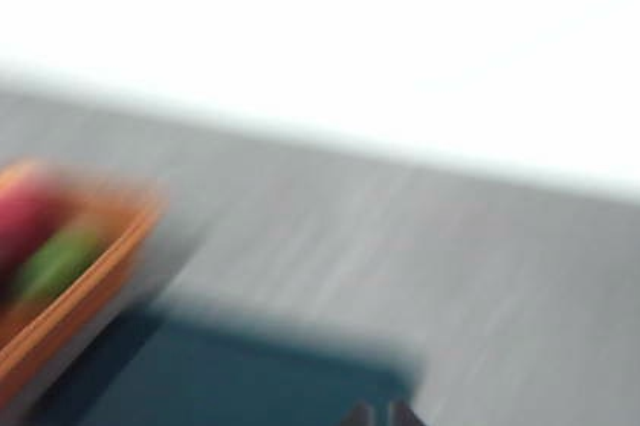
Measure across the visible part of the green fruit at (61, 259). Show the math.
Actual size ≈ 8.2 cm
Opposite edges: (20, 301), (92, 229)
Size in pixels = √((92 - 20)² + (301 - 229)²) = 102 px
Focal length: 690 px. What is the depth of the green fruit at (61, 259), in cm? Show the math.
Depth = focal length · actual size / size in pixels = 690 · 8.2 / 102 = 55.5 cm
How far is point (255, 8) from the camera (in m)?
0.83
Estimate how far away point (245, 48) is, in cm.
86.9
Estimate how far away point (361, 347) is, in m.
0.59
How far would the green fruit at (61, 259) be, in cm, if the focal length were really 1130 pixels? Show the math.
Depth = focal length · actual size / size in pixels = 1130 · 8.2 / 102 = 90.8 cm
